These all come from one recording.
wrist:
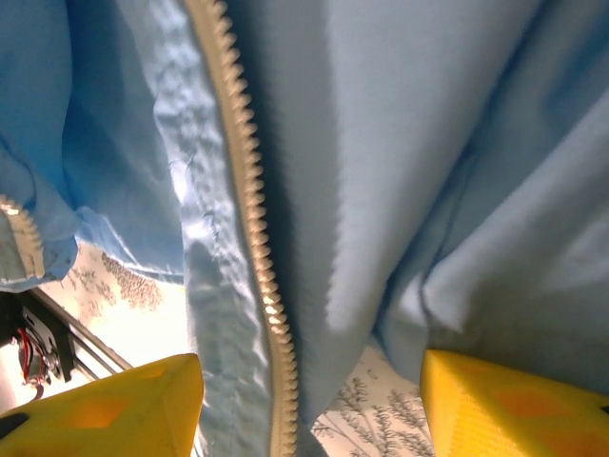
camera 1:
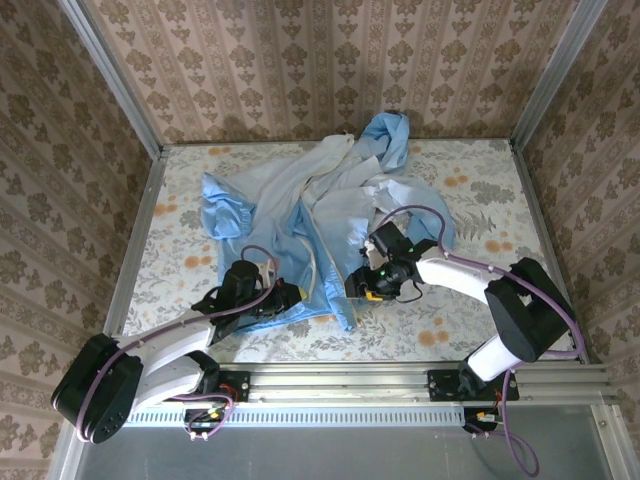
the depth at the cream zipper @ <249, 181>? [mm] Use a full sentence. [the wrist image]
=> From where the picture was taken, the cream zipper @ <249, 181> is about 93mm away.
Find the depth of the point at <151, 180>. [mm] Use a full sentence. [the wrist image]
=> The camera is separated from the point at <151, 180> by 154mm.
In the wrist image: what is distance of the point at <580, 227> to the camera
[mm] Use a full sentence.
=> The z-distance from the camera to the point at <580, 227> is 72mm.
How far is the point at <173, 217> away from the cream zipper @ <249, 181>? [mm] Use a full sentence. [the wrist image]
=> As the crow flies, the point at <173, 217> to the cream zipper @ <249, 181> is 73mm.
